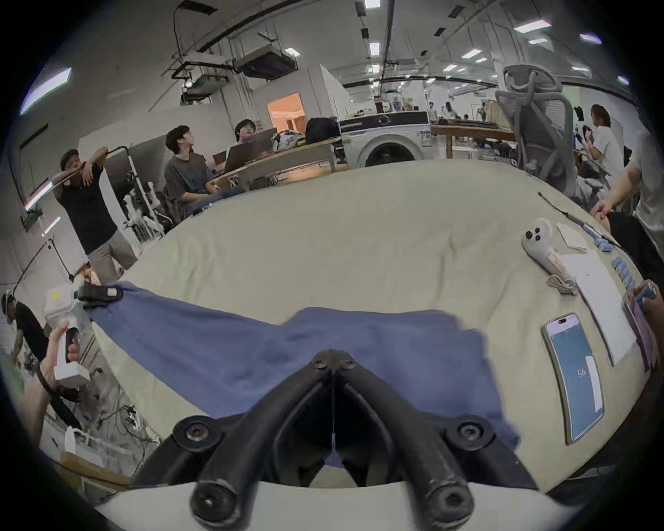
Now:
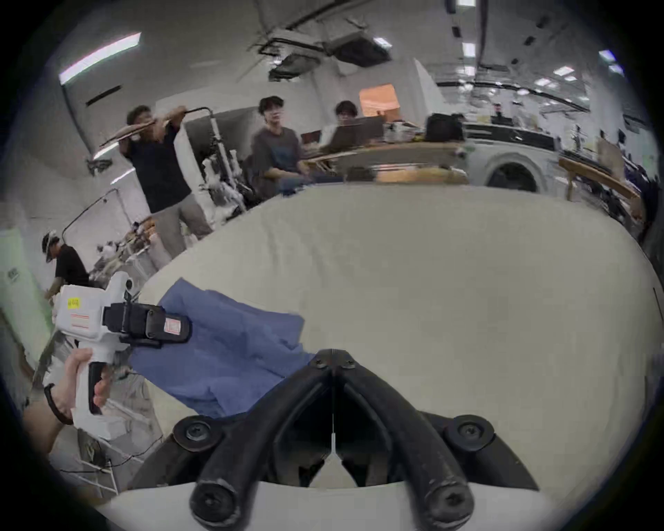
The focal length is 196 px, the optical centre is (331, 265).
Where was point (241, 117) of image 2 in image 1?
[156, 146]
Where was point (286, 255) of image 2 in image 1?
[189, 253]
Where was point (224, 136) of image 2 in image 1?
[140, 171]
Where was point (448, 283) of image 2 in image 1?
[278, 236]
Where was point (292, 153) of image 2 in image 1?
[201, 176]
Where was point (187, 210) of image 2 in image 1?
[117, 247]
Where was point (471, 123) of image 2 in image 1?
[344, 119]
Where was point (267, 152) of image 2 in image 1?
[179, 179]
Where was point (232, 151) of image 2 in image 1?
[150, 184]
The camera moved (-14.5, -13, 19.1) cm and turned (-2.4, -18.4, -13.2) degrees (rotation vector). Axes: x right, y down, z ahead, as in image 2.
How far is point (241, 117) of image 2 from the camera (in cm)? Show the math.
Match in image 1: (156, 146)
Lens distortion: too large to triangulate
Depth by eye: about 376.6 cm
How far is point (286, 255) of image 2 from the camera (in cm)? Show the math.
Match in image 1: (189, 253)
Lens distortion: too large to triangulate
Depth by eye: about 47.3 cm
